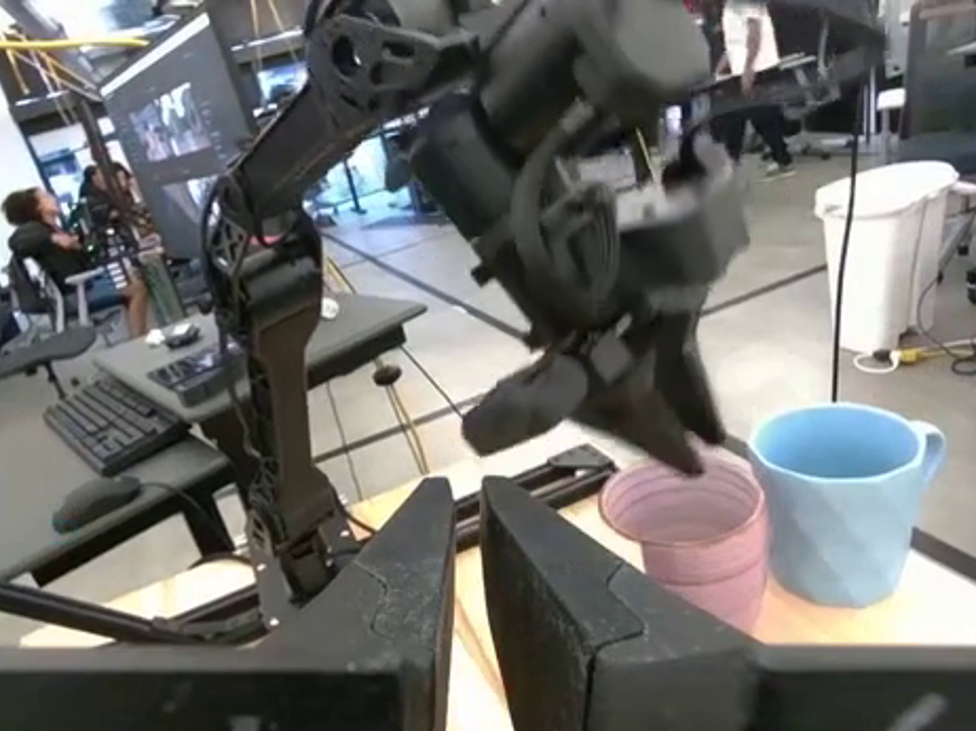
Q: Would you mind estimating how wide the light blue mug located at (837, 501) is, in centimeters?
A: 8.7 centimeters.
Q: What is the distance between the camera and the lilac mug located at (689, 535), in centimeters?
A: 37.8 centimeters.
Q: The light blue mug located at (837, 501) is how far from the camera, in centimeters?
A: 37.2 centimeters.
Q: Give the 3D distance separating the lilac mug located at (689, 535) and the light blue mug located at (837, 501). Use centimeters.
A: 8.2 centimeters.
